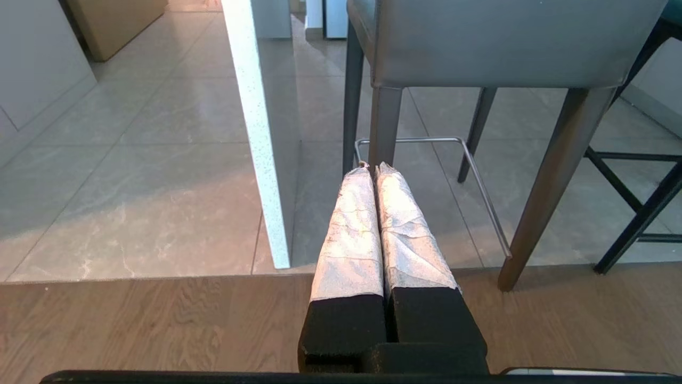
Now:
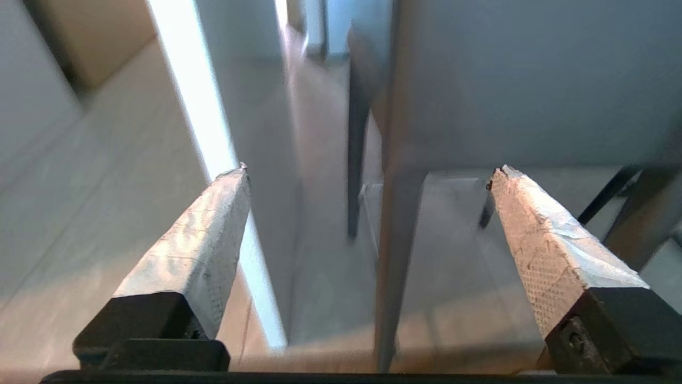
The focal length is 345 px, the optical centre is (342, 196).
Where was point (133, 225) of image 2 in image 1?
[150, 175]
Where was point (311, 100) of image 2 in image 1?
[310, 77]
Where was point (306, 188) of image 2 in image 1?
[305, 149]
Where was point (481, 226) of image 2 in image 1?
[459, 181]
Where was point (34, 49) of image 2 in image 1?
[55, 18]
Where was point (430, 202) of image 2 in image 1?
[415, 162]
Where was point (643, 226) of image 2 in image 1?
[567, 143]
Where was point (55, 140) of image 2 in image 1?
[72, 105]
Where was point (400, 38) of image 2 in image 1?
out of view
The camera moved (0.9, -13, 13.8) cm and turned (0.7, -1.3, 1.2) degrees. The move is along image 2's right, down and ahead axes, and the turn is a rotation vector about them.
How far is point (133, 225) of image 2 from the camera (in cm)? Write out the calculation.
Match in image 1: (150, 175)
Lens distortion: small
With the camera's turn undone = (150, 175) rotated by (-0.7, 1.3, -1.2) degrees = (160, 183)
Disparity in y = 183 − 225 = -42 px
Pixels from centre = 183 − 196 = -13 px
Depth = (focal length × move down − pixels from centre × move ahead) ÷ disparity = (345 × (-13) − (-13) × 13.8) ÷ (-42) = (-4485 − (-179.4)) ÷ (-42) = -4305.6 ÷ (-42) = 102.5 cm
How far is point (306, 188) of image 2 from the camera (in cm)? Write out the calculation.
Match in image 1: (305, 149)
Lens distortion: small
With the camera's turn undone = (305, 149) rotated by (-0.7, 1.3, -1.2) degrees = (312, 154)
Disparity in y = 154 − 188 = -34 px
Pixels from centre = 154 − 196 = -42 px
Depth = (focal length × move down − pixels from centre × move ahead) ÷ disparity = (345 × (-13) − (-42) × 13.8) ÷ (-34) = (-4485 − (-579.6)) ÷ (-34) = -3905.4 ÷ (-34) = 114.9 cm
